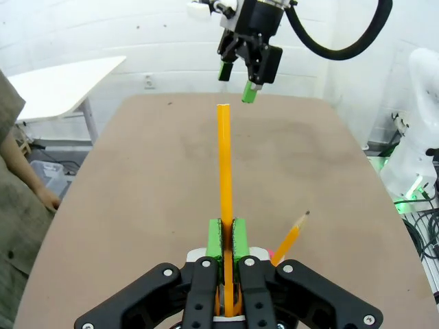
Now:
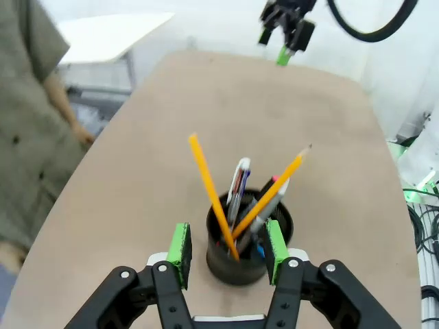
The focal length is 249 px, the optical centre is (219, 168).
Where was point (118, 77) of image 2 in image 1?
[78, 127]
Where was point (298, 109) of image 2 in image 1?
[271, 144]
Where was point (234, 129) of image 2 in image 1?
[205, 181]
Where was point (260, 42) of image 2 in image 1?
[220, 79]
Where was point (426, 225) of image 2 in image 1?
[423, 232]
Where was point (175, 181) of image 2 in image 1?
[149, 255]
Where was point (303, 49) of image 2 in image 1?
[271, 82]
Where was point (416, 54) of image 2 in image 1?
[375, 58]
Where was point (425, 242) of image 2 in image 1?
[425, 250]
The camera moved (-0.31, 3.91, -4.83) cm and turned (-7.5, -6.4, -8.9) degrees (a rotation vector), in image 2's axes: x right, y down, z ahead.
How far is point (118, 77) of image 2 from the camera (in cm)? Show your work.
Match in image 1: (78, 127)
Lens distortion: too large to triangulate
Depth ≈ 179.0 cm
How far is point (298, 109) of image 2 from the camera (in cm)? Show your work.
Match in image 1: (271, 144)
Lens distortion: too large to triangulate
Depth ≈ 51.7 cm
